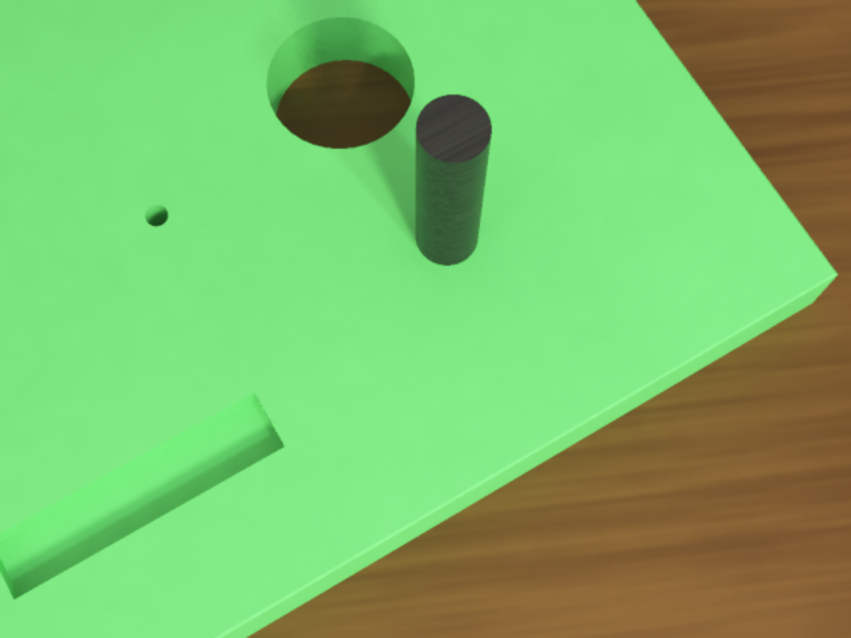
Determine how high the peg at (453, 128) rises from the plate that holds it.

49 millimeters

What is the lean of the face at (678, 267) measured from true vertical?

90°

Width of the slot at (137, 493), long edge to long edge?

13 millimeters

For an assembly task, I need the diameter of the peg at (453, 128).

13 millimeters

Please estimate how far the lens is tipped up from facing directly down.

18°

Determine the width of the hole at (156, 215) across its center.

5 millimeters

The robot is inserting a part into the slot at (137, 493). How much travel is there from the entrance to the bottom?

5 millimeters

